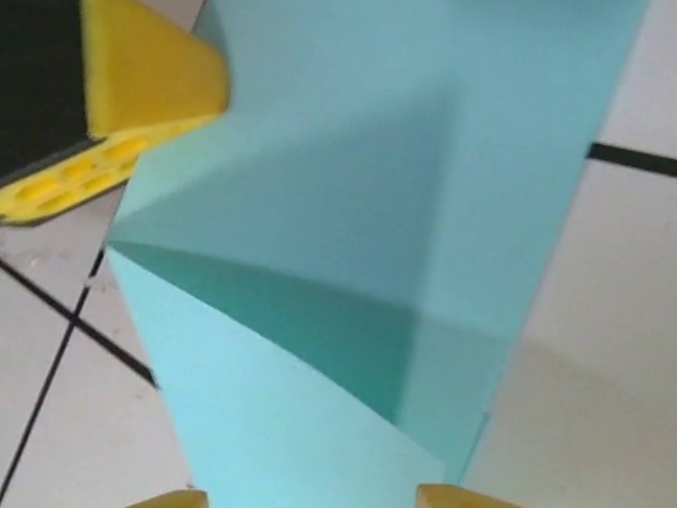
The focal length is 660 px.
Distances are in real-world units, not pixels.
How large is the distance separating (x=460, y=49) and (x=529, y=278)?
63 mm

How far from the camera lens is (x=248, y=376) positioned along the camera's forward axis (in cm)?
18.2

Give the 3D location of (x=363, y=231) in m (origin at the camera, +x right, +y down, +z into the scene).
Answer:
(0.006, -0.006, 0.174)

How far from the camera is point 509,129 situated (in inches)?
6.25

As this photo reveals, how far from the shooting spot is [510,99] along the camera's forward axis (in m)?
0.16

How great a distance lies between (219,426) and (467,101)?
0.360ft

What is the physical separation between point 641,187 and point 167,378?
13.8cm

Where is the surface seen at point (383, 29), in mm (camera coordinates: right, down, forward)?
(12, -63, 188)

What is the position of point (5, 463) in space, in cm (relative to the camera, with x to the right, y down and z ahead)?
(-12.3, 7.8, 23.4)

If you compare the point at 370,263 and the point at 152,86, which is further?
the point at 370,263

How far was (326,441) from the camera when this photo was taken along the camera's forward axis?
0.16 meters

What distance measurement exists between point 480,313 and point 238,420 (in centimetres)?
7.4

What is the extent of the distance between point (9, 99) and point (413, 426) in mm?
113

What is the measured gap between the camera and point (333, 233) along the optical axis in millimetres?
179

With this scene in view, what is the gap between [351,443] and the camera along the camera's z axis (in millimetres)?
160

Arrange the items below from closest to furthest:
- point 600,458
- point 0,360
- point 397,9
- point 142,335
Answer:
point 600,458
point 397,9
point 142,335
point 0,360

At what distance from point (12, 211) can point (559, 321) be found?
12.5 cm

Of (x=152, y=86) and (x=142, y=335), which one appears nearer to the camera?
(x=152, y=86)

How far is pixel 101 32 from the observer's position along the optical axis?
13.7 cm

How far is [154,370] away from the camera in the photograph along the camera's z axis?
20.3 centimetres

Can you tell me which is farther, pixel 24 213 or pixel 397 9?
pixel 397 9

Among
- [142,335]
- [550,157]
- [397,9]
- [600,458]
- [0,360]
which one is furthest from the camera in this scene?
[0,360]

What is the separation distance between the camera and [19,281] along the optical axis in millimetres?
258
